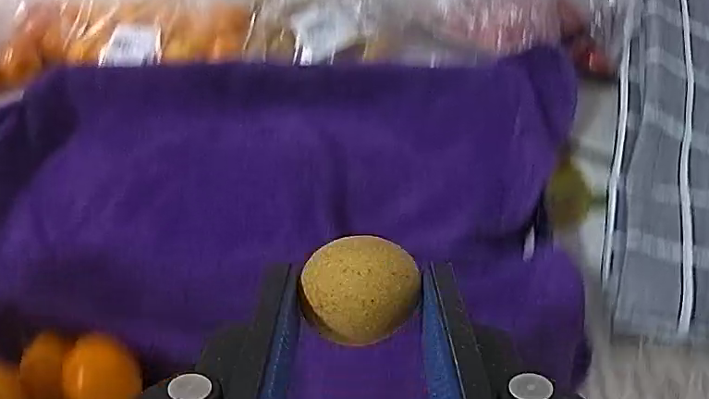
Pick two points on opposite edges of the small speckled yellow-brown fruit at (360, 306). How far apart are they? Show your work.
Actual span: about 2.3 cm
Edges: (360, 236), (360, 345)
Apparent span = 345 - 236 = 109 px
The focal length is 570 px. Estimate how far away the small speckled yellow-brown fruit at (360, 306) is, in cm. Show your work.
Distance from the camera = focal length * actual span / apparent span = 570 * 2.3 / 109 = 12.0 cm
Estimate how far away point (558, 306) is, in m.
0.20
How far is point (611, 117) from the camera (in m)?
0.35
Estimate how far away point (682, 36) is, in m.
0.31
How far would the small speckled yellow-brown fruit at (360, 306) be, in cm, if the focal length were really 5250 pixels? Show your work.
Distance from the camera = focal length * actual span / apparent span = 5250 * 2.3 / 109 = 110.8 cm
